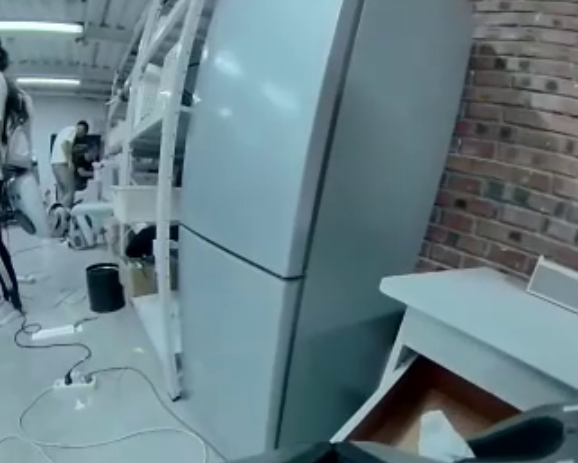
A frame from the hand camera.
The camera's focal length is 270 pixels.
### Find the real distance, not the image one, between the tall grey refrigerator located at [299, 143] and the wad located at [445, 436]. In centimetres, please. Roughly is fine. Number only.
41

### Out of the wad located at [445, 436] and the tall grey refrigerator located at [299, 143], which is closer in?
wad

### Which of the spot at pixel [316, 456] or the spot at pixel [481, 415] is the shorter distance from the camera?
spot at pixel [316, 456]

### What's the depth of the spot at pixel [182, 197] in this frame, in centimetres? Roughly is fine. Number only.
78

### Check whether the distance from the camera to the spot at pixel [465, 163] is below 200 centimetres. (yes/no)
Yes

